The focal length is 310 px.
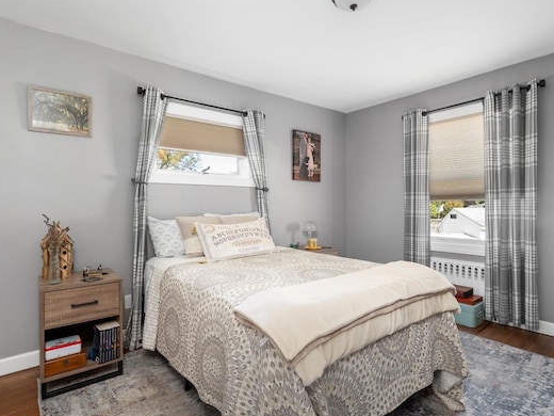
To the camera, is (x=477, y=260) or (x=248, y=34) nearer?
(x=248, y=34)

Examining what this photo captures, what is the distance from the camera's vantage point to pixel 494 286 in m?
3.22

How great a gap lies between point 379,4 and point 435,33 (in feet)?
2.25

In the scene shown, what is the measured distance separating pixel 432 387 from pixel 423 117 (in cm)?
290

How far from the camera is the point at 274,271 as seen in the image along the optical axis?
2143 millimetres

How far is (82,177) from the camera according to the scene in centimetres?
251

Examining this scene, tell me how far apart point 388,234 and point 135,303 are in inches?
124

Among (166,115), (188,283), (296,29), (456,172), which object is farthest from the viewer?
(456,172)

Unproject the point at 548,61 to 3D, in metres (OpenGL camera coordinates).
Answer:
(2.49, 1.35, -2.98)

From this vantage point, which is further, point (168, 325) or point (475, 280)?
point (475, 280)

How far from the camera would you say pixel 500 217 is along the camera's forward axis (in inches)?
126

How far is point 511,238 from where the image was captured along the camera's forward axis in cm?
311

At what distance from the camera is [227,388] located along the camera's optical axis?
132cm

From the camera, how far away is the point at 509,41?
2.72 metres

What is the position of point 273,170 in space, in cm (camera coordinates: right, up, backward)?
(-5, 47, -387)

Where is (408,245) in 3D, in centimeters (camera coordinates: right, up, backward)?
(160, -46, -391)

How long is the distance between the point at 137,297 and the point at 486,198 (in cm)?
348

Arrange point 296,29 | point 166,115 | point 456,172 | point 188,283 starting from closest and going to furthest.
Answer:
point 188,283, point 296,29, point 166,115, point 456,172

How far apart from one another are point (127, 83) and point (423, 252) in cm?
363

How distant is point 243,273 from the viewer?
207cm

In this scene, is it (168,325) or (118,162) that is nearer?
(168,325)

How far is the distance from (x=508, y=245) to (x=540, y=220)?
0.35 meters

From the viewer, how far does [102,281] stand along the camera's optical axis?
6.98 feet
